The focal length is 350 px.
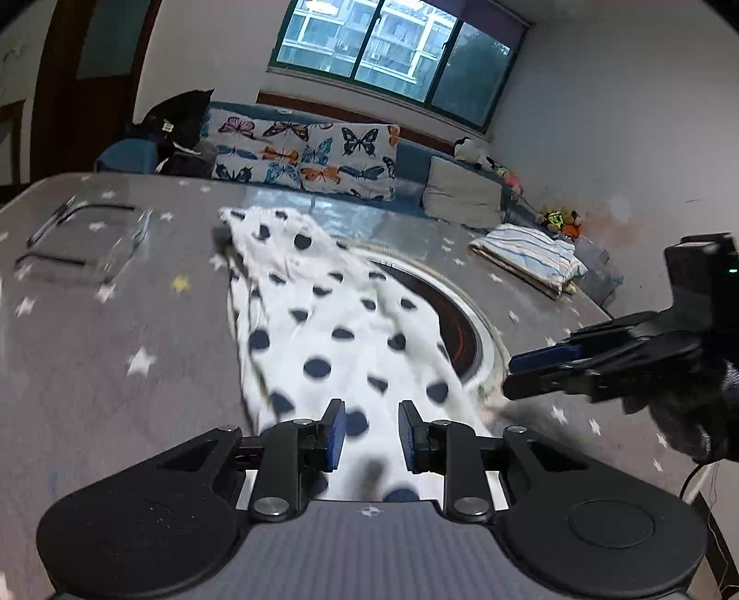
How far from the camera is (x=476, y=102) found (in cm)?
268.6

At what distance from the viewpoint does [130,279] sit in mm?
276

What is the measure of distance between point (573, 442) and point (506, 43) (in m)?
3.601

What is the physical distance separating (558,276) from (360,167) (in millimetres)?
1589

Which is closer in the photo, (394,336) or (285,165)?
(394,336)

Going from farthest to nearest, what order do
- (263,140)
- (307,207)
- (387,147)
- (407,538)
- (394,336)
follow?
(387,147) → (263,140) → (307,207) → (394,336) → (407,538)

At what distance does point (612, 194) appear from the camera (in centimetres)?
173.0

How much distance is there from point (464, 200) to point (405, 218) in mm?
1709

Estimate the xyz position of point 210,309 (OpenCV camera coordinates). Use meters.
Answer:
(-0.142, -0.014, 0.284)

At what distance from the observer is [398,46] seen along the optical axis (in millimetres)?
2214

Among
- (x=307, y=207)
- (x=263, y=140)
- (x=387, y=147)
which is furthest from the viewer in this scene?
(x=387, y=147)

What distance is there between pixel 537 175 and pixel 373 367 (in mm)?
2747

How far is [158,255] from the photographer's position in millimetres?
320

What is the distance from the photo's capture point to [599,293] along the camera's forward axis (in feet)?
5.667

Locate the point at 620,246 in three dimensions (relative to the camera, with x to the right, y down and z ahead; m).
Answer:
(1.563, -0.492, 1.712)

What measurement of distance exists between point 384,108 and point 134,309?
2.763m

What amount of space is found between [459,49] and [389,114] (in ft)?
3.375

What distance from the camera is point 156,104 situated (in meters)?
1.471

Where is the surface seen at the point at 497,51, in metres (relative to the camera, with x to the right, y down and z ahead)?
(1.199, -2.595, 2.338)

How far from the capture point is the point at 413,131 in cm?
236.9

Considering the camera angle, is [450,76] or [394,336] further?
[450,76]

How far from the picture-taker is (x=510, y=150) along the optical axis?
2607 millimetres

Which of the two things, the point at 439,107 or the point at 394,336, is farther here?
the point at 439,107
